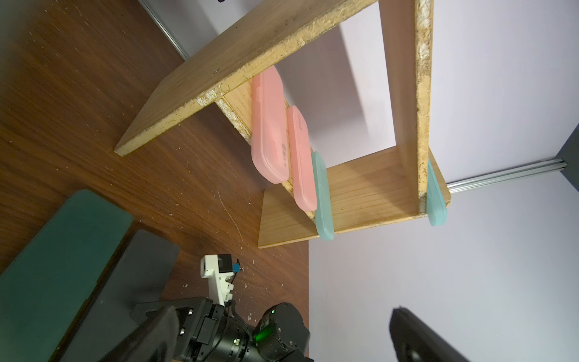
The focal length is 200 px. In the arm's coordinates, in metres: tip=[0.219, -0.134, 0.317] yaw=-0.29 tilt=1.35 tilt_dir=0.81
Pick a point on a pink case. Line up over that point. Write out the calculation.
Pink case: pixel (302, 170)
Going straight down, the gripper lands at: (23, 329)
Error right in the picture ≈ 0.177 m
Error up in the picture ≈ 0.240 m
Picture right, in the arm's axes = (cos(yaw), sin(yaw)) = (cos(-0.29), sin(-0.29)) = (0.958, -0.286)
Picture up, in the arm's axes = (-sin(yaw), cos(yaw)) = (0.286, 0.958)
Move = error right * picture right + error up * picture up = 0.177 * (0.958, -0.286) + 0.240 * (0.286, 0.958) = (0.238, 0.179) m
New position = tip + move = (0.219, -0.134) + (0.238, 0.179) = (0.457, 0.045) m
Distance to move = sqrt(0.238^2 + 0.179^2) = 0.298 m
Lined up before the move (within 0.02 m)? 0.298 >= 0.02, so no
